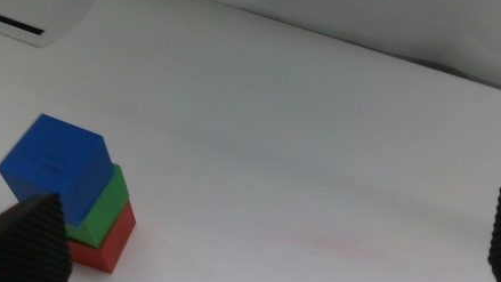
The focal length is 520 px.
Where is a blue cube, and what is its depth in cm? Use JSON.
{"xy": [56, 162], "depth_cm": 34.0}
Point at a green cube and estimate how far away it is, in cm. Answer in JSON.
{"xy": [89, 232], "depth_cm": 38.4}
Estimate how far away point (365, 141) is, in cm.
55.4
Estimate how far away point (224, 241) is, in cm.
47.4
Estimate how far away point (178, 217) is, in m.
0.485
